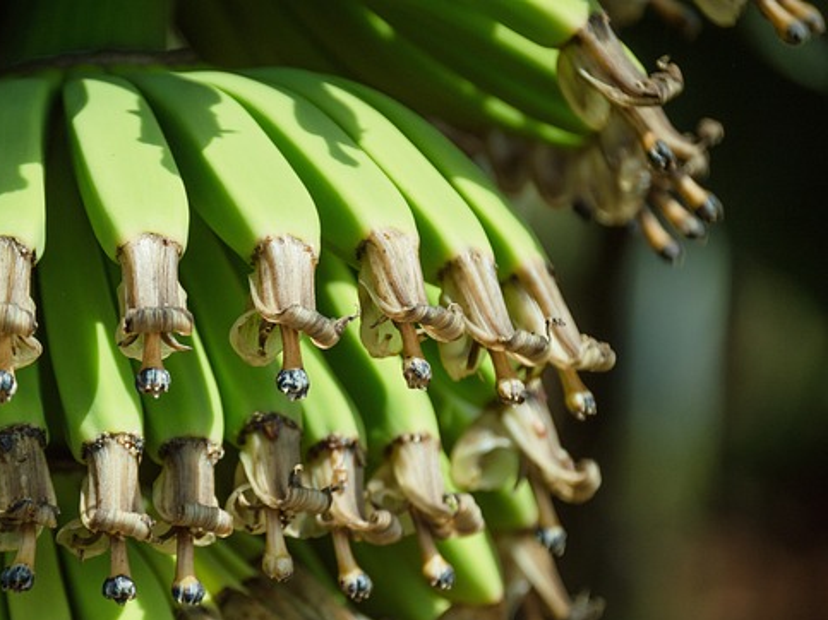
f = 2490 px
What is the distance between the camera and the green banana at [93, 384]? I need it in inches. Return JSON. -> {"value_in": 28.6}
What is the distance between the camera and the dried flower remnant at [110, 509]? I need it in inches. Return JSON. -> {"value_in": 27.4}
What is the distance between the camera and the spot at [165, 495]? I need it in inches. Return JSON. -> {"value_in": 28.3}
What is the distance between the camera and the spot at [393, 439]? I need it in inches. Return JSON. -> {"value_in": 31.1}
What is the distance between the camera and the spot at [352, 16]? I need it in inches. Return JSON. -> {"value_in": 34.3}
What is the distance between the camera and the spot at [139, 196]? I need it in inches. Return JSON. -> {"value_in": 28.1}
